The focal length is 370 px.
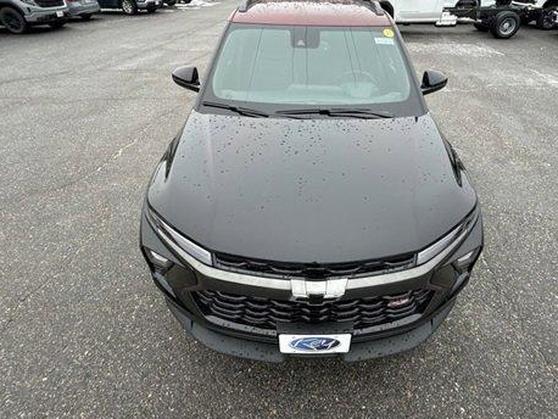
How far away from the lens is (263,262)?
160 centimetres

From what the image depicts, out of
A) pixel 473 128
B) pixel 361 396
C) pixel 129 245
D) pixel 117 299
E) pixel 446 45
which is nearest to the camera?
pixel 361 396

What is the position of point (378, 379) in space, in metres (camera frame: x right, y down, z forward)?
(0.54, 0.91, 2.00)

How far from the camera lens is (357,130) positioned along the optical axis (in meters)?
2.22

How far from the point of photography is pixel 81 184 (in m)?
3.99

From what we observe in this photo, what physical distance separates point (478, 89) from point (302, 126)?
19.4ft

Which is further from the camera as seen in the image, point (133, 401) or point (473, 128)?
point (473, 128)

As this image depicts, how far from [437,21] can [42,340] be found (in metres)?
13.4

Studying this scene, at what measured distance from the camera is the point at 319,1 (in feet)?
11.5

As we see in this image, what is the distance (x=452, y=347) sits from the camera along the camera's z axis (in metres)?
2.12

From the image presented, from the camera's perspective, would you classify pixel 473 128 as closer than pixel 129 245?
No

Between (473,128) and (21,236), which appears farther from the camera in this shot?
(473,128)

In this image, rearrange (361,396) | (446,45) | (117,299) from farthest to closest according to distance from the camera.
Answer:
(446,45) → (117,299) → (361,396)

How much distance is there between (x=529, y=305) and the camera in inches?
92.4

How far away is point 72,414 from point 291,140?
176 centimetres

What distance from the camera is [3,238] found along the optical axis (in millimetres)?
3236

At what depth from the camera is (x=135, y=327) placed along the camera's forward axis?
2.38 m

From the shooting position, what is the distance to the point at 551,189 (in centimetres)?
356

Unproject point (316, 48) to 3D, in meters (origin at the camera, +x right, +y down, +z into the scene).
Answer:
(0.30, -1.26, 2.83)

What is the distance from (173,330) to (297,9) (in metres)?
2.72

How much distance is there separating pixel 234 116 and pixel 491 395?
2.15m

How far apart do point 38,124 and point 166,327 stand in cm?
458

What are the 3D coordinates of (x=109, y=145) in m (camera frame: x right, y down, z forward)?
(-2.08, -0.80, 4.82)
